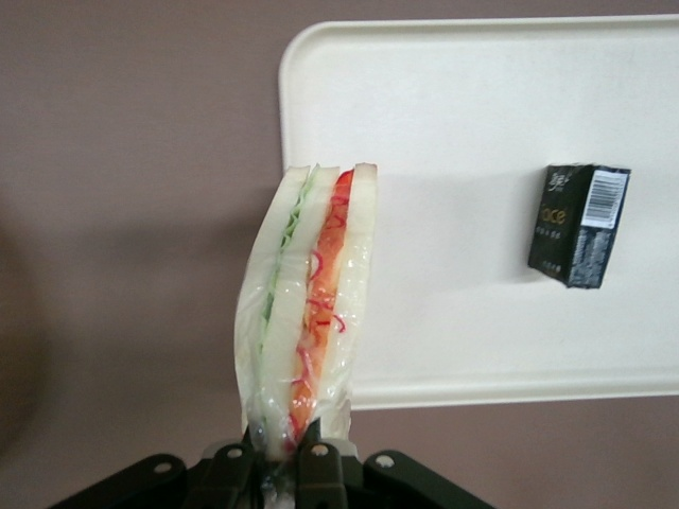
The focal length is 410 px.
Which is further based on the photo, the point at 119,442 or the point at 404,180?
the point at 119,442

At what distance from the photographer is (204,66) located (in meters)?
0.272

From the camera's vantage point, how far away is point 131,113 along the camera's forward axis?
0.910 ft

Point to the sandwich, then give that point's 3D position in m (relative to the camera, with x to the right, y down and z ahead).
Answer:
[309,319], at (-0.011, 0.019, 0.133)

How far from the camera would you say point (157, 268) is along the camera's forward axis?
300mm

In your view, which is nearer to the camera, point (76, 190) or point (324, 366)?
point (324, 366)

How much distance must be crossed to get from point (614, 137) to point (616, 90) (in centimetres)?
3.1

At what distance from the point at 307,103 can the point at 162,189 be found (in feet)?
0.385

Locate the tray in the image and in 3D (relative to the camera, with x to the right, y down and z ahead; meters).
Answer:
(477, 106), at (0.093, -0.105, 0.280)

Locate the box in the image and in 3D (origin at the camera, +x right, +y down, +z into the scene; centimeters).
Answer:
[578,223], at (14.1, -2.2, 24.5)

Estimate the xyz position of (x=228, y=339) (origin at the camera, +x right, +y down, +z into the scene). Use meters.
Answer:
(-0.087, 0.061, 0.313)

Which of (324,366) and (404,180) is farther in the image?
(404,180)

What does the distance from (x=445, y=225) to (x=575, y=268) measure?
89mm

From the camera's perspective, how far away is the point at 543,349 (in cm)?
32.0

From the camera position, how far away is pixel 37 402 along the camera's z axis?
32.0 centimetres

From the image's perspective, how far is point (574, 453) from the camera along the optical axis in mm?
342

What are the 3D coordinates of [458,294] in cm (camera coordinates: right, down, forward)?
(8.7, 2.6, 30.9)

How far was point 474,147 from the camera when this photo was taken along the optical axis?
0.286m

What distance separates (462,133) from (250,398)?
232mm

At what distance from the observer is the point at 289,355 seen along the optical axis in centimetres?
12.8
